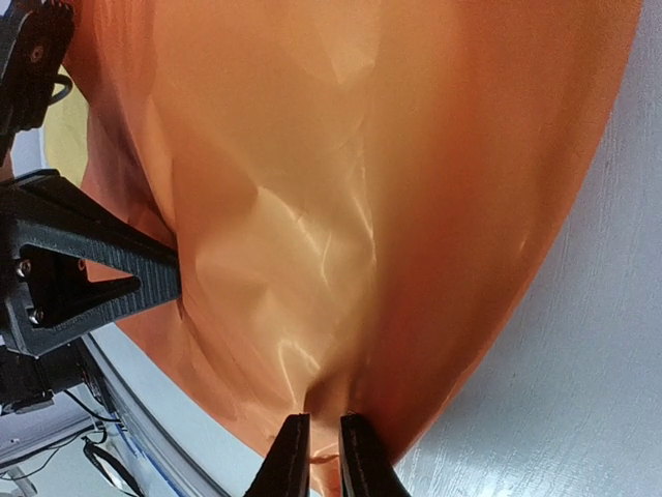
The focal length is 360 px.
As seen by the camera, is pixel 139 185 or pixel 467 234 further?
pixel 139 185

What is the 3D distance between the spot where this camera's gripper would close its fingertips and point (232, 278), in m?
0.054

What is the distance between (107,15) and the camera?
0.351 ft

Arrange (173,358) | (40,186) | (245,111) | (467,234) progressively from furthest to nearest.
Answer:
1. (173,358)
2. (40,186)
3. (245,111)
4. (467,234)

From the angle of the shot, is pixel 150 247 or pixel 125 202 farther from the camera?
pixel 125 202

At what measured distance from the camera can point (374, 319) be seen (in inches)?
3.14

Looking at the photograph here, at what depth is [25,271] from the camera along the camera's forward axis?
4.03 inches

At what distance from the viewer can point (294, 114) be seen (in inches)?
3.08

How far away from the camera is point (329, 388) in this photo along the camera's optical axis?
3.68 inches

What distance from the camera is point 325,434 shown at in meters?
0.097

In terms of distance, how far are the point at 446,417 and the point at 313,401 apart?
4.0 cm

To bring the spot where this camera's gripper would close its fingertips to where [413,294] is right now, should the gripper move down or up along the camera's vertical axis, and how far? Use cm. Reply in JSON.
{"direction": "up", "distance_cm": 4.2}

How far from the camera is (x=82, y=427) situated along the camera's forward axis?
560mm

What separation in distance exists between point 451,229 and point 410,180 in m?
0.012

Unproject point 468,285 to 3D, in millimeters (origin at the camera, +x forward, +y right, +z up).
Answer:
(64, 28, -7)

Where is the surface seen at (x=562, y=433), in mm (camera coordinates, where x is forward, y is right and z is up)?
(56, 50, -38)

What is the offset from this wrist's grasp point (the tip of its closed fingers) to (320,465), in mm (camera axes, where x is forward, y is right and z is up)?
(5, -3, -17)

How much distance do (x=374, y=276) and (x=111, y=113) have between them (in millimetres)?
143

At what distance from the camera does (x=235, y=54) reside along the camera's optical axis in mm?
82

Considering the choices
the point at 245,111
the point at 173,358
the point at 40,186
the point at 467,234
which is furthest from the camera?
the point at 173,358

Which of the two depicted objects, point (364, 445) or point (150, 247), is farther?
point (150, 247)

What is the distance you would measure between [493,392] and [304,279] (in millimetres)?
52

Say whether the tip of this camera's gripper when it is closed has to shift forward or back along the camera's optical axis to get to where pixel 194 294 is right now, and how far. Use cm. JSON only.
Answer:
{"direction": "forward", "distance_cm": 3.0}

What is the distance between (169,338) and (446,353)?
0.129 metres

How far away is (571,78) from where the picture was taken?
1.67 inches

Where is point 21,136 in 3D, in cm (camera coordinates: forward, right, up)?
(40.7, -48.3, 18.1)

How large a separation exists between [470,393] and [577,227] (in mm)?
42
